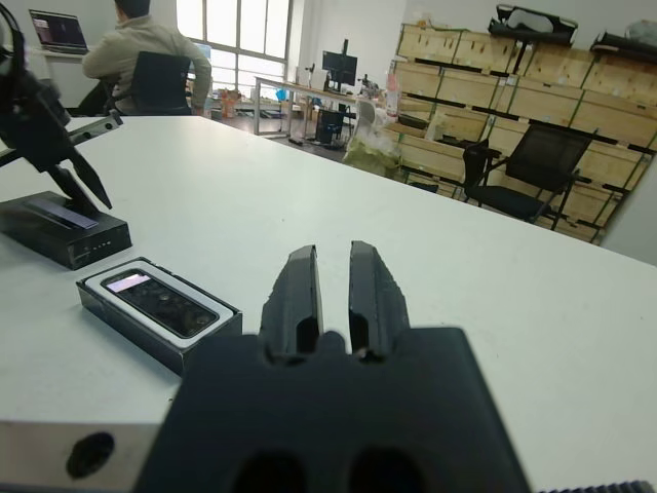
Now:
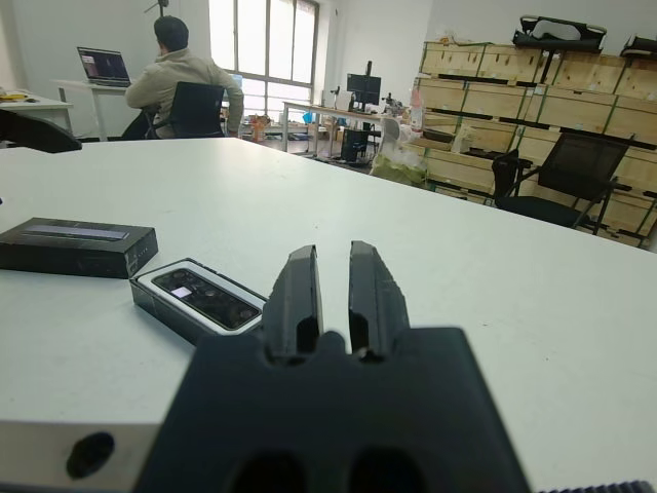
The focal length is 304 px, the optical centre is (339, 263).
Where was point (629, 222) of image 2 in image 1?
[588, 213]
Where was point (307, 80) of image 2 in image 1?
[281, 55]
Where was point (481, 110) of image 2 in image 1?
[455, 97]
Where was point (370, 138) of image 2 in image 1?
[345, 119]
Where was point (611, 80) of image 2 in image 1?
[579, 74]
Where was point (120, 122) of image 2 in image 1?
[76, 93]
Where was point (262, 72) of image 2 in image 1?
[232, 43]
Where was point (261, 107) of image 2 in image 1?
[231, 81]
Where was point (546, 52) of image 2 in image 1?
[520, 43]
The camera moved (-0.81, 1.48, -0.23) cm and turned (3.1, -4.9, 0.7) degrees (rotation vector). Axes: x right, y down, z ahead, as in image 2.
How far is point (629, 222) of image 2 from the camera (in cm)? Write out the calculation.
Same point in image 1: (588, 213)
Lens distortion: small
Corrected for the turn = (588, 213) rotated by (-3.1, 4.9, -0.7) degrees = (632, 223)
Disparity in x = 632 - 629 = 3 px, too small to triangulate
Depth by eye ≈ 218.7 cm
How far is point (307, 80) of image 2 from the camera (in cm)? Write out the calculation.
Same point in image 1: (281, 55)
Lens distortion: small
Corrected for the turn = (281, 55) rotated by (-3.1, 4.9, -0.7) degrees = (307, 81)
Disparity in y = 81 - 80 = 1 px, too small to triangulate
Depth by eye ≈ 464.9 cm
